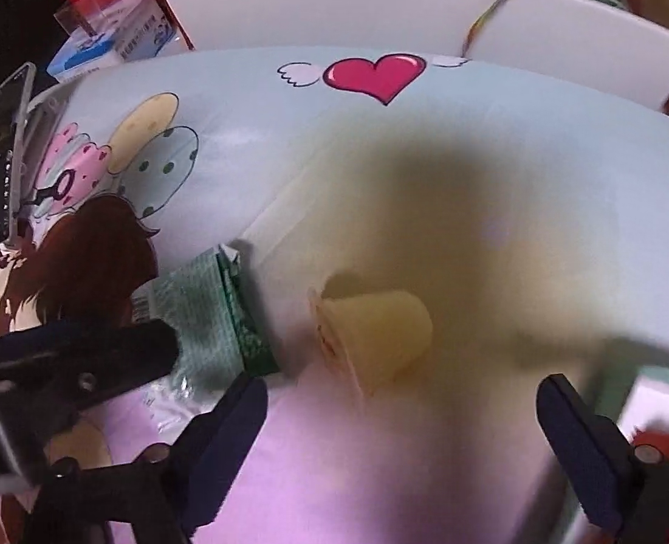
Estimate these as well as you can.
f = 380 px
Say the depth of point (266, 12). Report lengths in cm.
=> roughly 23 cm
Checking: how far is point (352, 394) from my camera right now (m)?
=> roughly 0.14 m
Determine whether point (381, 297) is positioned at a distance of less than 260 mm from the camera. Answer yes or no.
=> yes
